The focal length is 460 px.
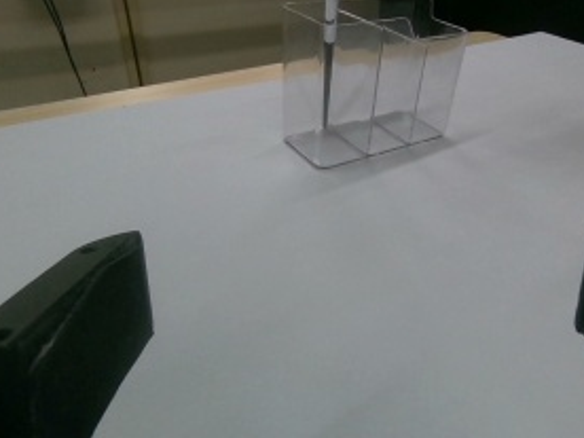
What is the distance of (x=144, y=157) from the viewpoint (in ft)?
1.120

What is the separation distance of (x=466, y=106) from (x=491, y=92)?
5.6 cm

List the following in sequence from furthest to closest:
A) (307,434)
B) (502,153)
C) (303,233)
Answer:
(502,153)
(303,233)
(307,434)

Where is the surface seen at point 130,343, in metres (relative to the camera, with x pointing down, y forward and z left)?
(0.022, 0.082, 0.028)

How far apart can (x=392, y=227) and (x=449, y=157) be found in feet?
0.353

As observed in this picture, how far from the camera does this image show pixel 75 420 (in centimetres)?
6.8

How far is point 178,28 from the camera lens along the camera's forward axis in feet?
4.904

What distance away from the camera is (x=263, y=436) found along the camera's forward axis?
0.173m

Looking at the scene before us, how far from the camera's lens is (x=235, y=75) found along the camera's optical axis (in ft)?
1.797

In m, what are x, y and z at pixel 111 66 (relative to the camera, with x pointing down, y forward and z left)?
(-0.465, 1.428, 0.550)

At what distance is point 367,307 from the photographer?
225 mm

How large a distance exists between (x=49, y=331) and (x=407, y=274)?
0.676 feet

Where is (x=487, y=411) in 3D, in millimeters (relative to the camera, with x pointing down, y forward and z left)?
(78, 180, -79)

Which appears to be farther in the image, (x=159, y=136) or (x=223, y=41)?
(x=223, y=41)

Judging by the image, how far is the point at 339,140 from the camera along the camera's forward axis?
322 mm

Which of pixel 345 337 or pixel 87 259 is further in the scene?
pixel 345 337

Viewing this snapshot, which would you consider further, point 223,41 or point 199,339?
point 223,41

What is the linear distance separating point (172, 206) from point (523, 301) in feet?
0.690

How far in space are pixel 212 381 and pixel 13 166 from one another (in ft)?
0.775

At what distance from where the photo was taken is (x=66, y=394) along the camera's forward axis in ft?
0.215

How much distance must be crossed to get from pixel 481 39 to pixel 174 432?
2.350 ft

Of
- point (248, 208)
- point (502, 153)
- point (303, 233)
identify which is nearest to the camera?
point (303, 233)

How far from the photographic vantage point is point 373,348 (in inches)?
8.10
